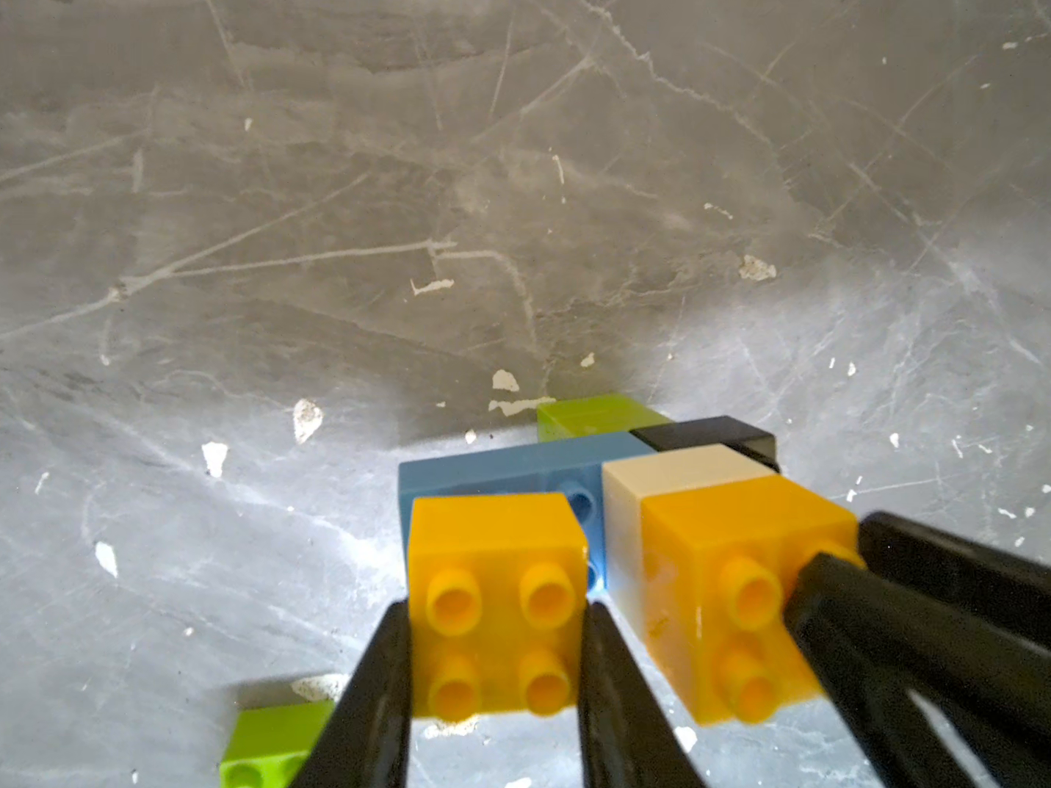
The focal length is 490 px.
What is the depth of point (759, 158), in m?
0.177
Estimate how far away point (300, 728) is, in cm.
16.1
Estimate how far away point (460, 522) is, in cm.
9.1
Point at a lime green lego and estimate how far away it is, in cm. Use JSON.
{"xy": [274, 734], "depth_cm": 15.8}
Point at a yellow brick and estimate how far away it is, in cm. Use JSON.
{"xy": [494, 551], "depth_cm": 8.2}
